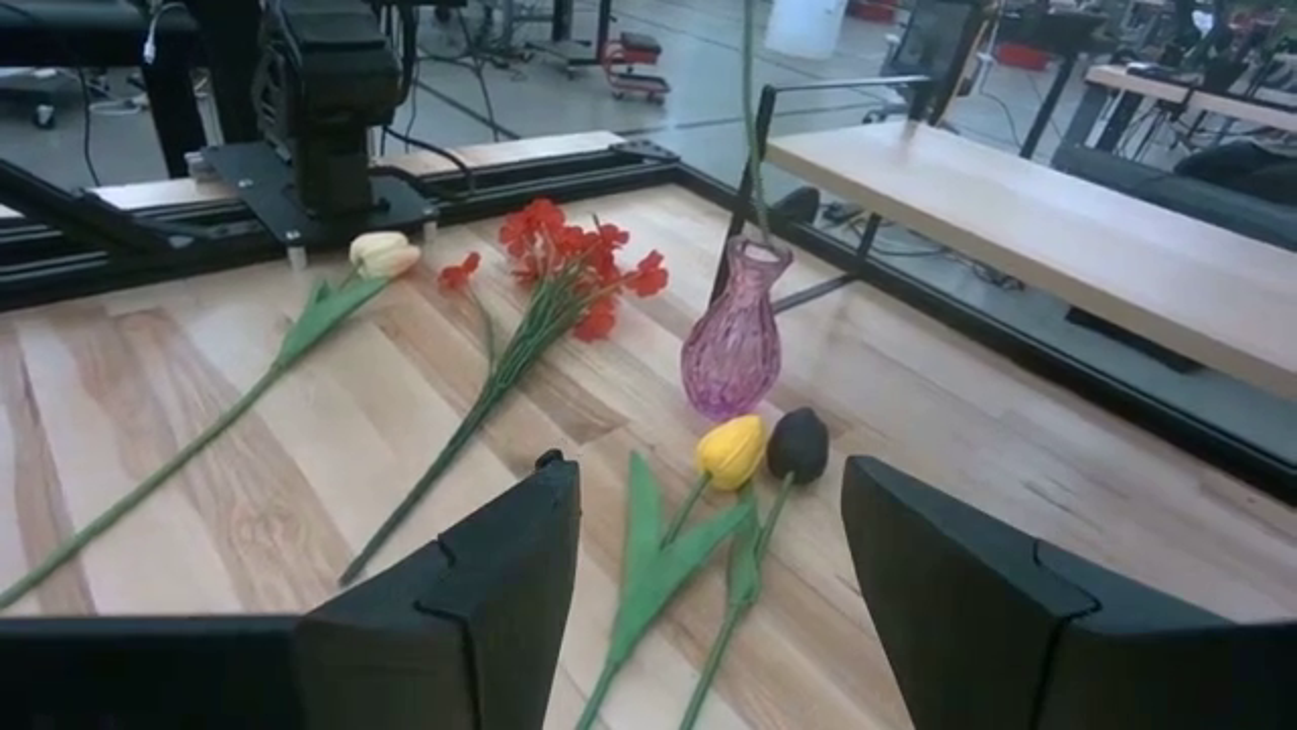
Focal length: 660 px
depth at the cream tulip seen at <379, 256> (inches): 18.8
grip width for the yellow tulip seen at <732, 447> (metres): 0.043
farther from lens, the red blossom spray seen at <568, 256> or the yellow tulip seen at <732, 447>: red blossom spray
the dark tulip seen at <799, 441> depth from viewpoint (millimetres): 372
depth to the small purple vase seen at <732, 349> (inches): 15.4
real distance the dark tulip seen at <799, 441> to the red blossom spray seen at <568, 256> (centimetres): 23.8
